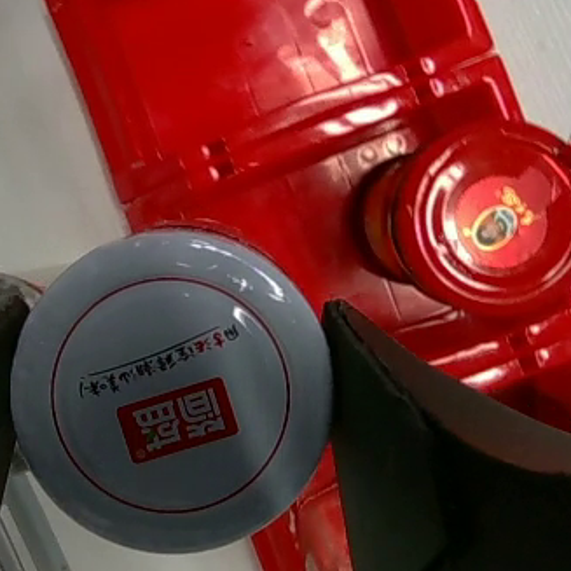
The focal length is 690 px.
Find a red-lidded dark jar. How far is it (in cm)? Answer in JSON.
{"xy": [482, 217], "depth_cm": 22.1}
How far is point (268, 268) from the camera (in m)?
0.128
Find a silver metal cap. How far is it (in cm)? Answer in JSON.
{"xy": [173, 365], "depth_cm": 12.3}
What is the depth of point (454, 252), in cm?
22.2
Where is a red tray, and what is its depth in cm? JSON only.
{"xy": [266, 14], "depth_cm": 35.9}
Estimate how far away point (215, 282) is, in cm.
12.4
